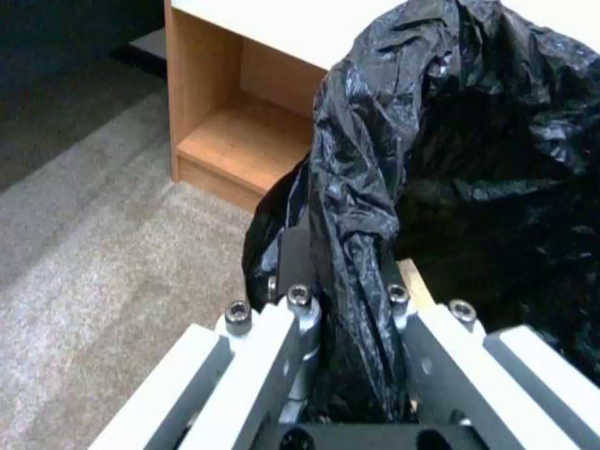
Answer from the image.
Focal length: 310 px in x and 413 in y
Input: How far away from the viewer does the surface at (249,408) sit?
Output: About 6.4 centimeters.
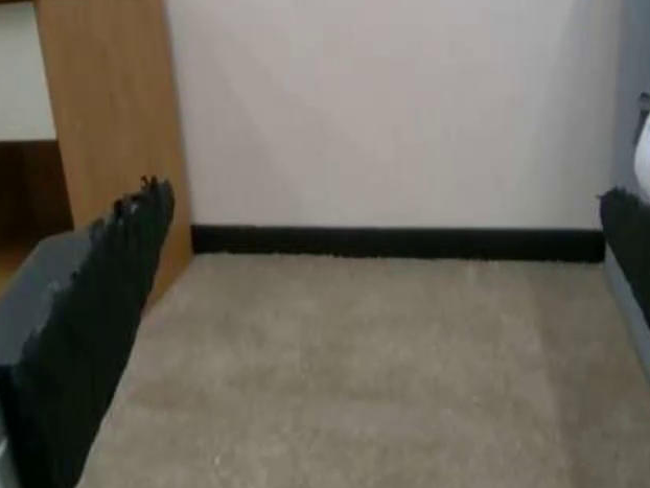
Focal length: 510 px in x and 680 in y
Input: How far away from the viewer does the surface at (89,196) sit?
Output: About 80.3 centimeters.
